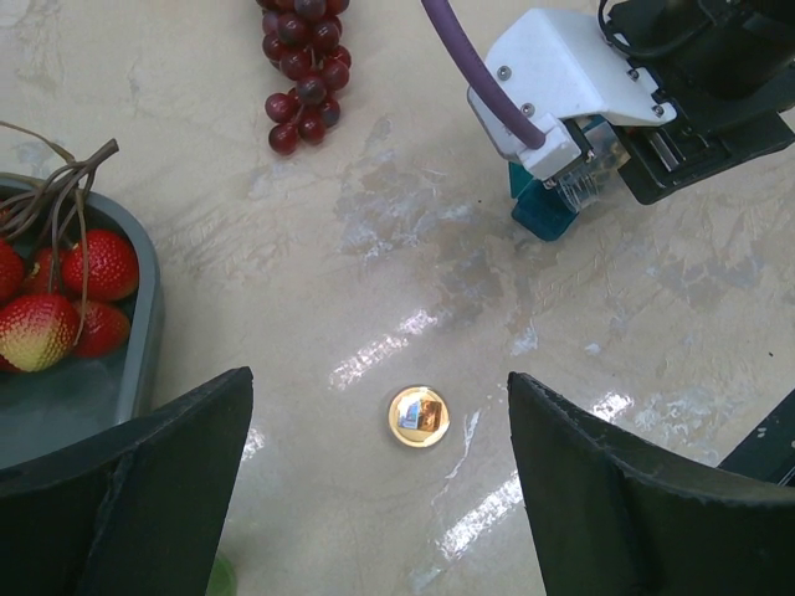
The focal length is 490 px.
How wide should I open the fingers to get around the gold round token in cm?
3.6 centimetres

